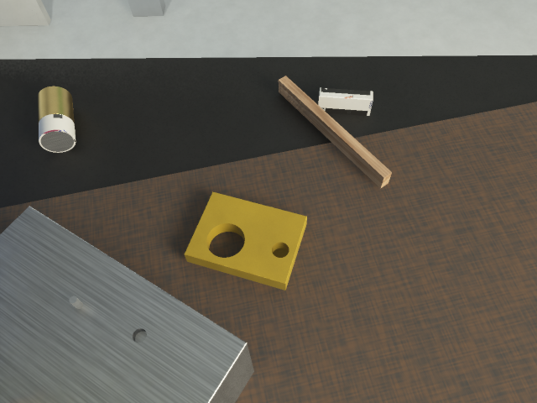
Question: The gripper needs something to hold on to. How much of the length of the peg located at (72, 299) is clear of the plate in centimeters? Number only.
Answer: 1.1

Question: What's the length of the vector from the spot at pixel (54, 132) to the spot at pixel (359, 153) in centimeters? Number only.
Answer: 29.0

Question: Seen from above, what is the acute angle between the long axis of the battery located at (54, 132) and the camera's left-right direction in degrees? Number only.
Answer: 74

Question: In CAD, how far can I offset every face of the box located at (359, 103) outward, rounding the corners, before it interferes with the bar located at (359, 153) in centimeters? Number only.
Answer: 0.5

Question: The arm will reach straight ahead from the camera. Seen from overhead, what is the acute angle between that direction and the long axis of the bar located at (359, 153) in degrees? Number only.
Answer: 34

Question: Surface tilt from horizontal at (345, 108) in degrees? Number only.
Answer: 90

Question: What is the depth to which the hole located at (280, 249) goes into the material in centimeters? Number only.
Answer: 1.2

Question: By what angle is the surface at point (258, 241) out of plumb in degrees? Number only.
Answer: 90

